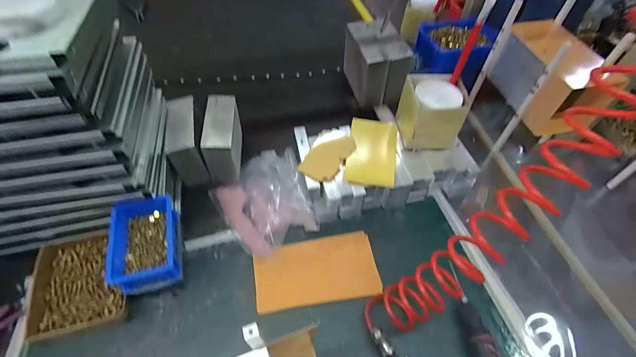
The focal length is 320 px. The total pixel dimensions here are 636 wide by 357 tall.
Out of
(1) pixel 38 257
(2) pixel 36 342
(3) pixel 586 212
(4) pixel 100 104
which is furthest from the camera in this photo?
(3) pixel 586 212

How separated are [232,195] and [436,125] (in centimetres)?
43.9

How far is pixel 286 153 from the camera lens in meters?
0.70

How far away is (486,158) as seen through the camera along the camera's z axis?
2.673ft

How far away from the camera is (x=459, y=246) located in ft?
2.11

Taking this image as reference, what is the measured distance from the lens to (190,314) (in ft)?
1.81

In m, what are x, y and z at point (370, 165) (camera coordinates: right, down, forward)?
(0.108, -0.027, 0.651)

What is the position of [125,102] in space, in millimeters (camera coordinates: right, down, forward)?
(-303, -119, 504)

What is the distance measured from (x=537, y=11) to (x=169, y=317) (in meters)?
1.22

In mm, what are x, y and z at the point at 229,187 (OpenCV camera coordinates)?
(-189, 20, 687)

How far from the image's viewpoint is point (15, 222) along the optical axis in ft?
1.86

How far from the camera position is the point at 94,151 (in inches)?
18.77

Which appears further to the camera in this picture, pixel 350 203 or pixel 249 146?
pixel 249 146

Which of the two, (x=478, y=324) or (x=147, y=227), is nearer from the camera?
(x=478, y=324)

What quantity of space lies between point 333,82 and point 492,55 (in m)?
0.43

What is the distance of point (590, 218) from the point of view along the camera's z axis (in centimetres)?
72.2

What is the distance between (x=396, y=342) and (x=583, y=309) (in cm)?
35.0

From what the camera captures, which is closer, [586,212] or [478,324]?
[478,324]

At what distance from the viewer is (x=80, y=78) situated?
1.303ft

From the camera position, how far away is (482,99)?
104.2 cm

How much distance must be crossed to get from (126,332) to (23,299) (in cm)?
20.4

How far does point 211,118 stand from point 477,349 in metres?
0.65

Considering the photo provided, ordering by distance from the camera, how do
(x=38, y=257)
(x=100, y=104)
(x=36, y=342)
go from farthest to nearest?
(x=38, y=257)
(x=36, y=342)
(x=100, y=104)
